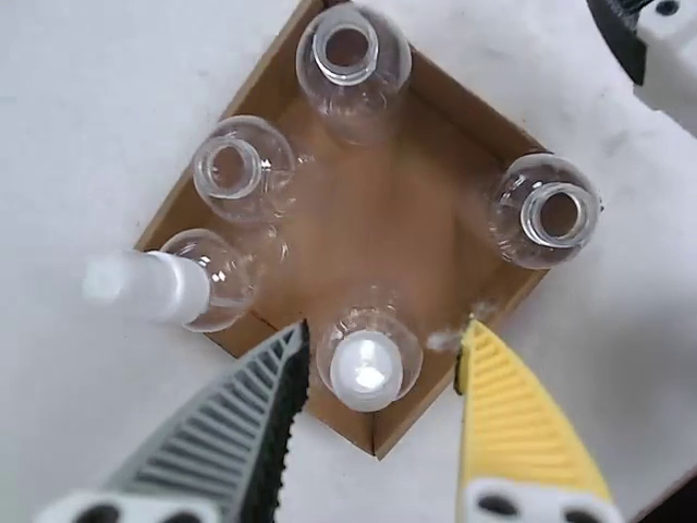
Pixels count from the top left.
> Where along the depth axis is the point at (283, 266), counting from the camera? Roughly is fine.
28 cm
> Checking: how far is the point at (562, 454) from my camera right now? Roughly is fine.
9 cm
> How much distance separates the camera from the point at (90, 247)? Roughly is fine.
29 cm
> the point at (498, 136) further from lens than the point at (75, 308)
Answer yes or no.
no
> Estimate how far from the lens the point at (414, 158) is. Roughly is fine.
27 cm
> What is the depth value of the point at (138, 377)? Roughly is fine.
30 cm
